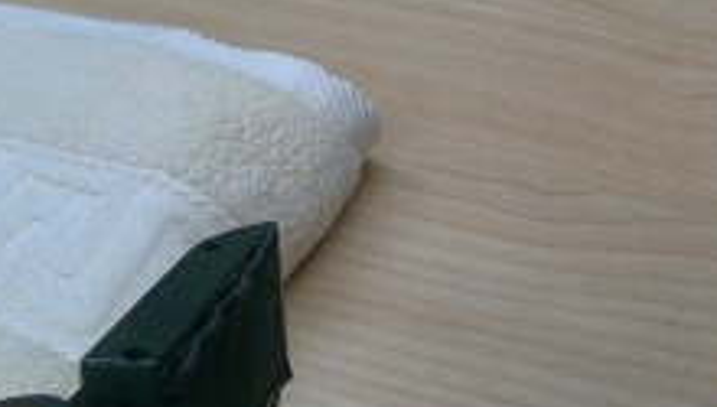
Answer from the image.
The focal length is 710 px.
The camera is separated from the spot at (x=715, y=356) by 14.9 cm.
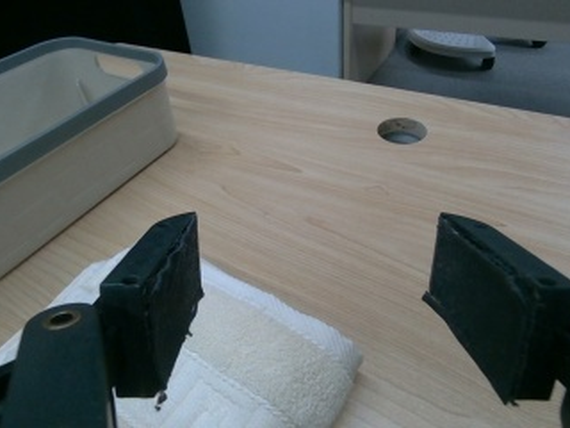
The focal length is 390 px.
The camera is separated from the spot at (x=369, y=273) by 27.1 cm.
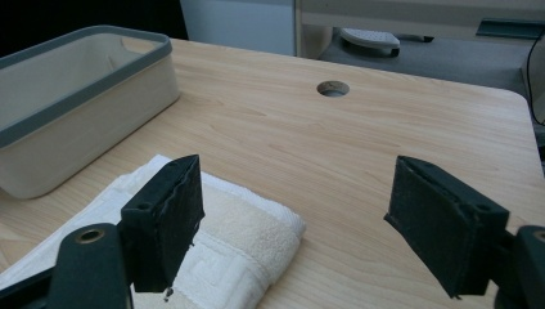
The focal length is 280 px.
The camera is separated from the spot at (x=397, y=14) by 120.9 cm.
